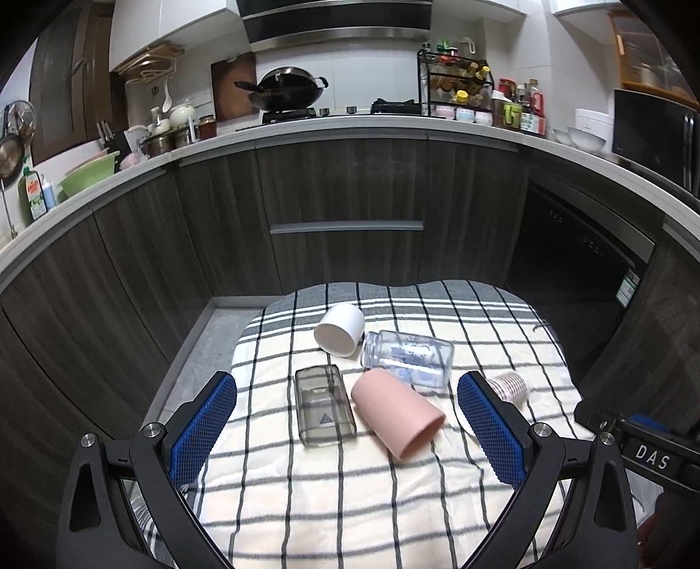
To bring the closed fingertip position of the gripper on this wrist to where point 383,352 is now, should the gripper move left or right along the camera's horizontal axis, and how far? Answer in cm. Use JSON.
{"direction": "right", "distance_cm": 4.9}

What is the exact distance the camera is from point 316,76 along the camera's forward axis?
1.047 meters

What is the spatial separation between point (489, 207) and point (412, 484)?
3.187ft

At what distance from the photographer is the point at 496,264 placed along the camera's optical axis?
1034 millimetres

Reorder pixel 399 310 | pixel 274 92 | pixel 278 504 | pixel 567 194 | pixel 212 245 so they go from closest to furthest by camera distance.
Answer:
pixel 278 504 → pixel 399 310 → pixel 567 194 → pixel 274 92 → pixel 212 245

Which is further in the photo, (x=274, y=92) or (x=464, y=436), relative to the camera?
(x=274, y=92)

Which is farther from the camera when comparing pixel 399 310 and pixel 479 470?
pixel 399 310

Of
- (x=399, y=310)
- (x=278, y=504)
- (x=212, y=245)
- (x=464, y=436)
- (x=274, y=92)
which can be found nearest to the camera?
(x=278, y=504)

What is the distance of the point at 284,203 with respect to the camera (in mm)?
946

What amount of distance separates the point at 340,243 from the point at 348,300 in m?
0.544

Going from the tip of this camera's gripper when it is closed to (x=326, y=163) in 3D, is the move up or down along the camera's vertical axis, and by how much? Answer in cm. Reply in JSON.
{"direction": "up", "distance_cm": 49.6}

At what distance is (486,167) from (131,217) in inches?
49.18

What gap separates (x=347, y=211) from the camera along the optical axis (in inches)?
37.65

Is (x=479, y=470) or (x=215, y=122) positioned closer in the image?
(x=479, y=470)

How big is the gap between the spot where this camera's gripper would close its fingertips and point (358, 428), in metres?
0.236

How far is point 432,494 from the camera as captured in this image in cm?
23.8

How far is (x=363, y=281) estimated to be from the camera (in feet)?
3.747

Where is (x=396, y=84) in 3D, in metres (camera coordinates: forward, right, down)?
(1.059, 0.256, -1.099)

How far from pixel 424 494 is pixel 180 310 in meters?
1.101

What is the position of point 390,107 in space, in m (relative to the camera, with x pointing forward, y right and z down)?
(0.870, 0.172, -0.751)

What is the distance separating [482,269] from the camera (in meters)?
1.057

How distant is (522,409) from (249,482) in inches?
15.09

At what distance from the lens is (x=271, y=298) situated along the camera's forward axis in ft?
4.048

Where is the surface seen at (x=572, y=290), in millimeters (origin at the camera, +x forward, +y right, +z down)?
(590, 671, -20)

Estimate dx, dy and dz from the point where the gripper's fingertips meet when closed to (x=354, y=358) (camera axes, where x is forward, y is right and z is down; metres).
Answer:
(0.289, 0.013, 0.062)

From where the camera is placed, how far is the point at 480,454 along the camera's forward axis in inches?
10.64

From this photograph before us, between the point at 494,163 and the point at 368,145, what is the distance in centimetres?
46.1
